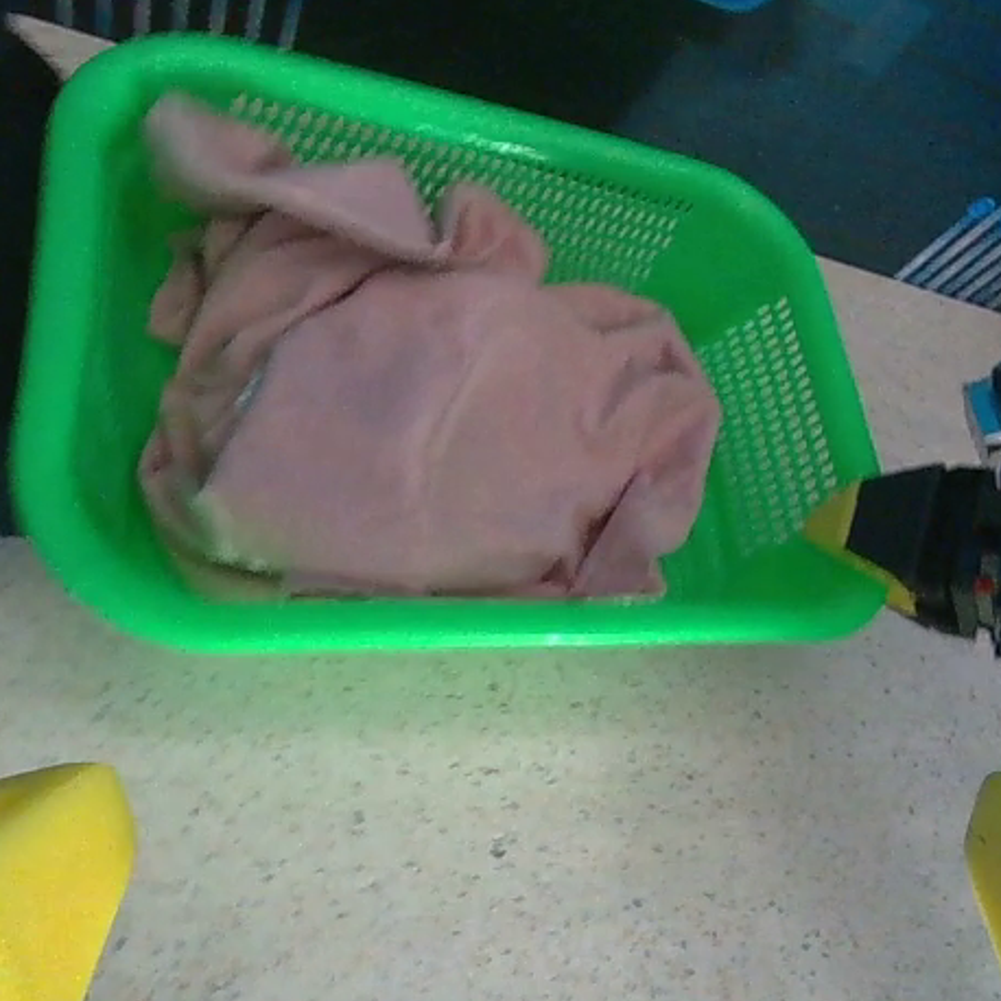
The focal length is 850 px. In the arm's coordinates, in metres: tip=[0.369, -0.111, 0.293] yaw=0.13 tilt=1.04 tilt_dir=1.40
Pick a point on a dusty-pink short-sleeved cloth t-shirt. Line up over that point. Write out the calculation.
Dusty-pink short-sleeved cloth t-shirt: at (429, 425)
Going straight down, the gripper lands at: (214, 909)
Offset right in the picture ≈ 0.044 m
Offset up in the picture ≈ 0.183 m
Picture right, in the arm's axes = (cos(yaw), sin(yaw)) = (cos(0.13), sin(0.13)) = (0.992, 0.130)
Picture up, in the arm's axes = (-sin(yaw), cos(yaw)) = (-0.130, 0.992)
Move = offset right × picture right + offset up × picture up = 0.044 × (0.992, 0.130) + 0.183 × (-0.130, 0.992) = (0.020, 0.187) m
Target = tip + move = (0.369, -0.111) + (0.020, 0.187) = (0.389, 0.076) m
Length of the move = √(0.020² + 0.187²) = 0.188 m
Already lined up (within 0.02 m)? 0.188 ≥ 0.02, so no
